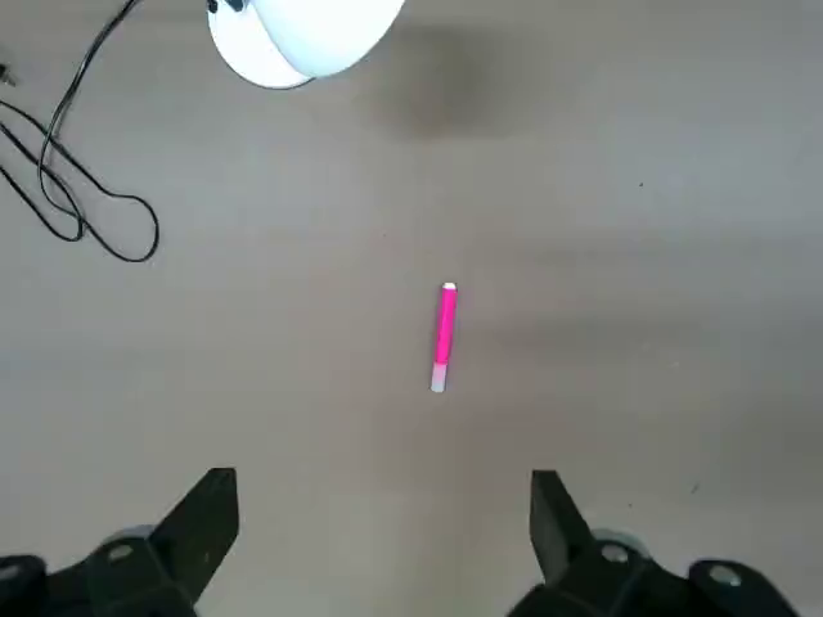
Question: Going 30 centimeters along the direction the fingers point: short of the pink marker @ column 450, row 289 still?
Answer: Yes

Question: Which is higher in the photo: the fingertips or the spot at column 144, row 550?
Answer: The fingertips

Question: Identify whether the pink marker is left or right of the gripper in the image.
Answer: Right

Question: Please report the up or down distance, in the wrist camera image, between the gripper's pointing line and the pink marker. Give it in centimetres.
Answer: Up by 2.6 centimeters

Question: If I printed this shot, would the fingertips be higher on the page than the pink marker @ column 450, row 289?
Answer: No

